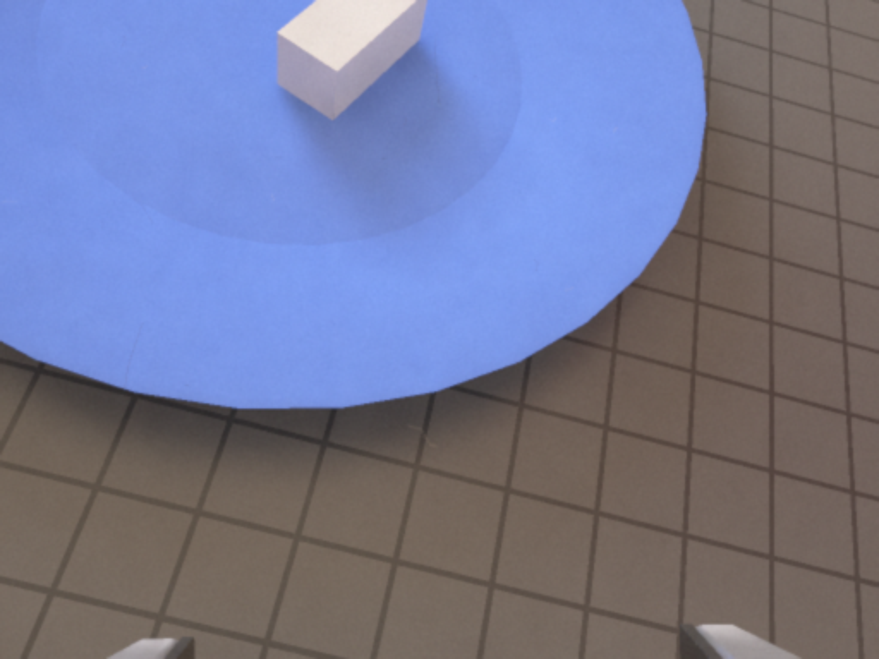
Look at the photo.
How far is the plate at (316, 218) from the end effector fingertips? No need to be exact. 13 cm
Relative to the gripper's current aim, how far over and up or down is the block at (344, 48)? No need to be exact. 3 cm to the left and 14 cm up
Is it a move to the right to line the TCP up with the point at (819, 23)? Answer yes or no. yes
In gripper coordinates, how is the point at (416, 102) offset from the fingertips? No need to be exact. 1 cm to the left, 13 cm up and 12 cm forward
how far sideways is the point at (550, 644) from the tool tip
No need to be exact. 3 cm to the right
Give me the range from the camera to the block at (344, 48). No need to be exact. 23 cm
